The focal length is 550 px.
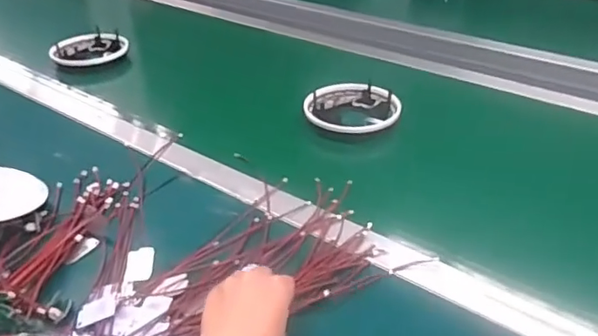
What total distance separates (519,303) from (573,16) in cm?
115.2

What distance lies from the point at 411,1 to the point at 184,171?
0.981 metres

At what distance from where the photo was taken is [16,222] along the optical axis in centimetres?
59.6

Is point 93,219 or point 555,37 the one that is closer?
point 93,219

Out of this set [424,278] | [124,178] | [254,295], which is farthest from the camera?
[124,178]

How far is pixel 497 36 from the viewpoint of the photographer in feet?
4.829

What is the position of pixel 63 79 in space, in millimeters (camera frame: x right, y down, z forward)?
(-418, -157, 983)

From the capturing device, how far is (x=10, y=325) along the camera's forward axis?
46.5 cm

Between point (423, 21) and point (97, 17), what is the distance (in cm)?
93.5

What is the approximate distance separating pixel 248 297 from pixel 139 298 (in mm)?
148

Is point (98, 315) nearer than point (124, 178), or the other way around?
point (98, 315)

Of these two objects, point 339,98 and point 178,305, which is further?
point 339,98

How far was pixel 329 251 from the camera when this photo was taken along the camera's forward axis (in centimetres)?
55.2

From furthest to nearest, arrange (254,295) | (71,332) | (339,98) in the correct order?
(339,98), (71,332), (254,295)

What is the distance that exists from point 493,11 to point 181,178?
1.098m

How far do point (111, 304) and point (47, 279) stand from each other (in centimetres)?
7.9

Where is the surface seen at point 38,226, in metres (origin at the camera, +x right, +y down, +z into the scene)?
(-0.281, 0.063, 0.598)

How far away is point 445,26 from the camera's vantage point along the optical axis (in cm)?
147.2

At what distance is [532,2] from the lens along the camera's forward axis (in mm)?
1412

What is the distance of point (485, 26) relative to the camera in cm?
148.1

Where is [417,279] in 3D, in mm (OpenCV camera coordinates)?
(113, 106, 526)

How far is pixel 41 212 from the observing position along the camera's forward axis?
61.2 centimetres

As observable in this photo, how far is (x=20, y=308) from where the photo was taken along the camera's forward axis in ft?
1.585
